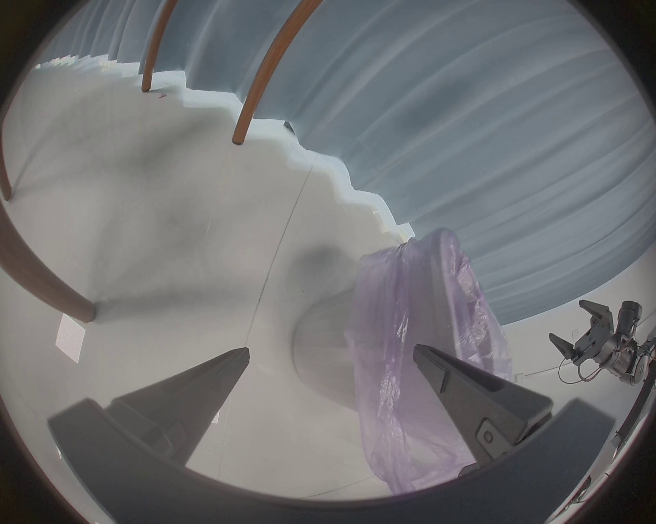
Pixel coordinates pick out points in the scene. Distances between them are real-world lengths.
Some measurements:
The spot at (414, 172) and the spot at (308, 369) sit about 60.1 centimeters from each other.
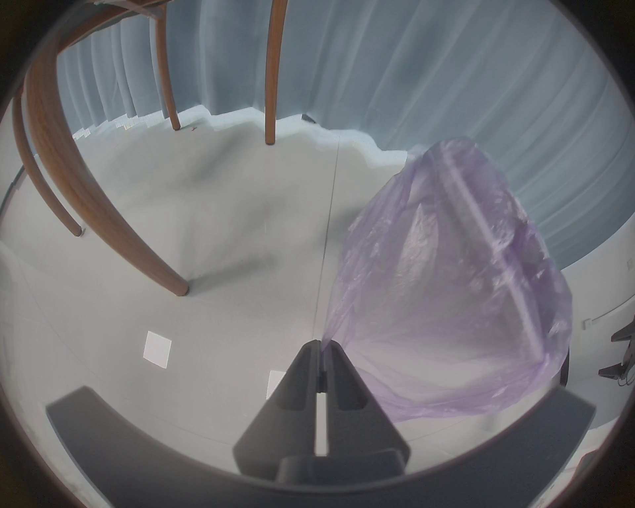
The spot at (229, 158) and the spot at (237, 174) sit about 7.0 centimeters from each other.
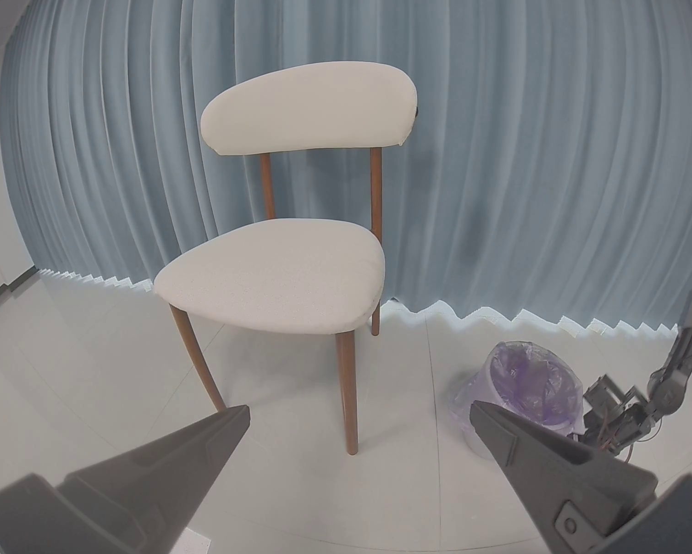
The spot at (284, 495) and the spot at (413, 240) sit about 79.0 centimeters from each other.
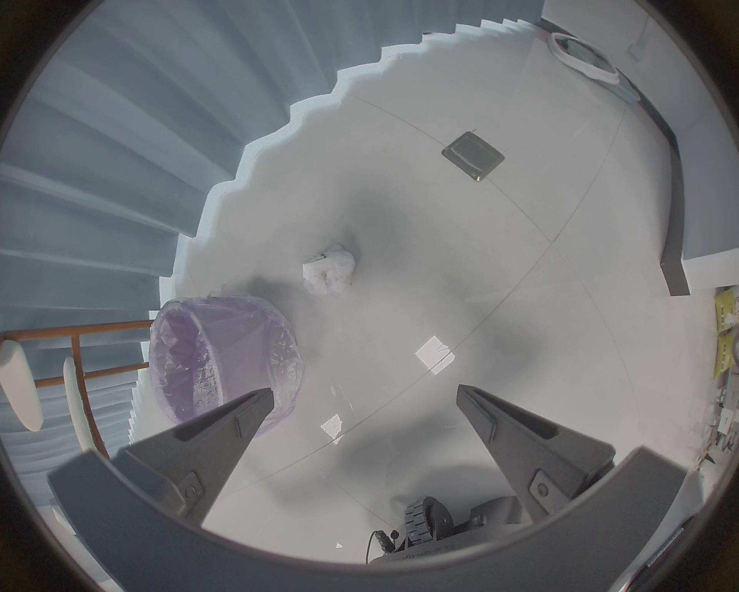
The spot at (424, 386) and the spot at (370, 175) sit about 48.6 centimeters from each other.
